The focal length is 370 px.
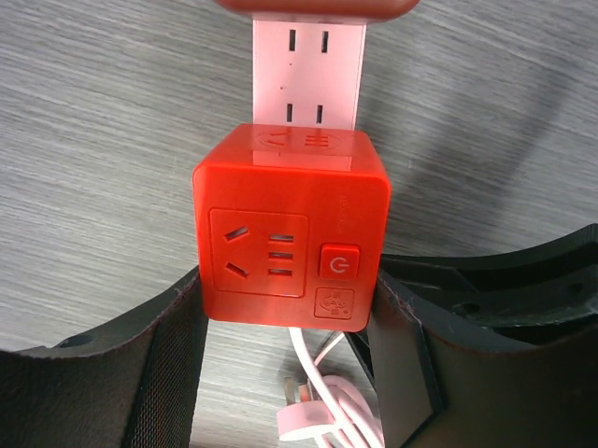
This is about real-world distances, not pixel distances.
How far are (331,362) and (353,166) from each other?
184 millimetres

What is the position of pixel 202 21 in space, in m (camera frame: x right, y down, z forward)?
(-0.046, -0.096, 0.171)

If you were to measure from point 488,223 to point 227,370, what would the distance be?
19.6 centimetres

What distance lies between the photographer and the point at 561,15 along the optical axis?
16.9 centimetres

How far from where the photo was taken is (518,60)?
0.581ft

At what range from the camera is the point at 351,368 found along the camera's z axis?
257 mm

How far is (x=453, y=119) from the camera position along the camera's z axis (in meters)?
0.189

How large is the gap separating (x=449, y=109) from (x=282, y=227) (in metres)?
0.126

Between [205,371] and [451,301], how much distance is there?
19.0 cm

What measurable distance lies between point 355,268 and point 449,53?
0.415ft

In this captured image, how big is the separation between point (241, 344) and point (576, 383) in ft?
0.749

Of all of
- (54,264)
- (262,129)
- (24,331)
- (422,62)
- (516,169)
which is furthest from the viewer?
(24,331)

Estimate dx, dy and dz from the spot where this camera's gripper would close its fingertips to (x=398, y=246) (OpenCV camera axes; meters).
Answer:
(0.062, -0.006, 0.069)

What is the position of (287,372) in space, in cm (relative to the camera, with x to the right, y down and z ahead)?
(-0.9, 10.4, 25.9)

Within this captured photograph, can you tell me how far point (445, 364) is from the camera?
68mm

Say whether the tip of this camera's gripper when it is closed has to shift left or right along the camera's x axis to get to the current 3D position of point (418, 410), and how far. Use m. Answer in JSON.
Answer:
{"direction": "right", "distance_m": 0.030}

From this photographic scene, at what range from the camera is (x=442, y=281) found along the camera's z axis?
161 millimetres

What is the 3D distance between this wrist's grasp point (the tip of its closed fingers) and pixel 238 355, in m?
0.131

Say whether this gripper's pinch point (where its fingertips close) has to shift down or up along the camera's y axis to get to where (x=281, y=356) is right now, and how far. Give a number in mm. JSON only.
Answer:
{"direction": "down", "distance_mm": 72}

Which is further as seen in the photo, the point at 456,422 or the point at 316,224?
the point at 316,224

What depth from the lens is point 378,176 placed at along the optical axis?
0.346 feet

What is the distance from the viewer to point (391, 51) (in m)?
0.176

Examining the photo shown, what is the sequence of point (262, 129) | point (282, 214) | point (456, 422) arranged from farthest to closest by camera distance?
point (262, 129) > point (282, 214) > point (456, 422)

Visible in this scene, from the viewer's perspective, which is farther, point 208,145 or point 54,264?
point 54,264

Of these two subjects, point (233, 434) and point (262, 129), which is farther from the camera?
point (233, 434)

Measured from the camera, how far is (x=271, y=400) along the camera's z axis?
0.888ft

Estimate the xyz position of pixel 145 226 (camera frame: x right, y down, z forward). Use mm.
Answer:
(-90, 0, 214)
